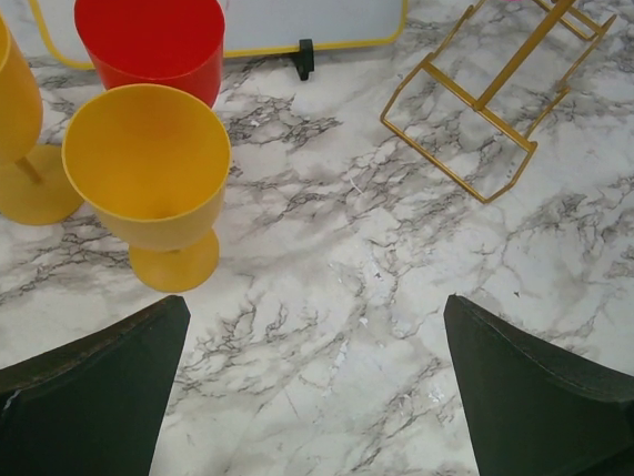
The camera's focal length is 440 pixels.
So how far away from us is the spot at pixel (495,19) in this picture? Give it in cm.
57.7 cm
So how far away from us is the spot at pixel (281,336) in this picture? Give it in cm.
37.9 cm
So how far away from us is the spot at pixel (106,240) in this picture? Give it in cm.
37.6 cm
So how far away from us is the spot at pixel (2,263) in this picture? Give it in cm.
35.3 cm
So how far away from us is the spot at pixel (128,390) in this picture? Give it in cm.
10.8 cm
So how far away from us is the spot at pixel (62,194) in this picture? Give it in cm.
37.7 cm
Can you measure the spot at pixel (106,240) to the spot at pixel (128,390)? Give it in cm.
30.1 cm
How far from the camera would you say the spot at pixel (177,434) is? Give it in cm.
33.7 cm
